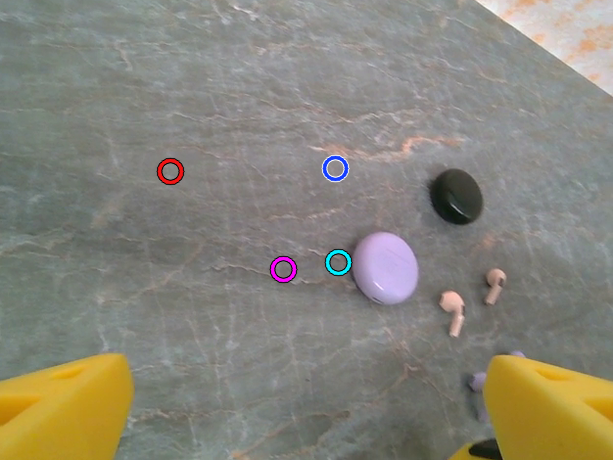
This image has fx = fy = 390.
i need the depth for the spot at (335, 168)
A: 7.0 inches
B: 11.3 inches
B: 11.3 inches
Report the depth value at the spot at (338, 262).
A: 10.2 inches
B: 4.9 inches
A: 10.2 inches
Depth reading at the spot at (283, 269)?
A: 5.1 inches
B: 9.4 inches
B: 9.4 inches
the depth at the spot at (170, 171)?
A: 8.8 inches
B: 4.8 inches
A: 8.8 inches
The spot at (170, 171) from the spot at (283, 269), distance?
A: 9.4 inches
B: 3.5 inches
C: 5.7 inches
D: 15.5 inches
B: 3.5 inches
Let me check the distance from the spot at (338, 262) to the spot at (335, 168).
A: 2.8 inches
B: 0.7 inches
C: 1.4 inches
A: 2.8 inches
